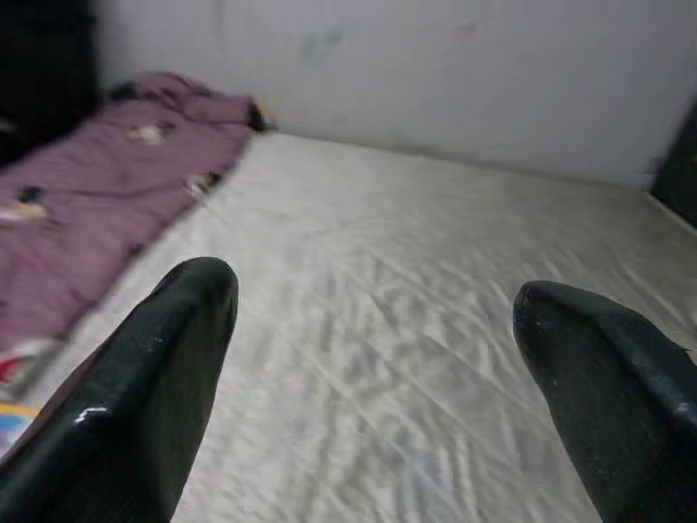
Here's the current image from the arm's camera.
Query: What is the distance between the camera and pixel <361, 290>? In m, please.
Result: 0.770 meters
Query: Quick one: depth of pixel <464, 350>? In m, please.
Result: 0.677 meters
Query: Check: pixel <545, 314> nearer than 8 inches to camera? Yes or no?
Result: Yes
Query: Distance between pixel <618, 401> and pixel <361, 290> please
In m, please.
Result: 0.705 meters
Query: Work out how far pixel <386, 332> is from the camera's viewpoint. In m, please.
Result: 0.687 meters
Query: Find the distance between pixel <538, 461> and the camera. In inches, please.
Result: 20.6 inches
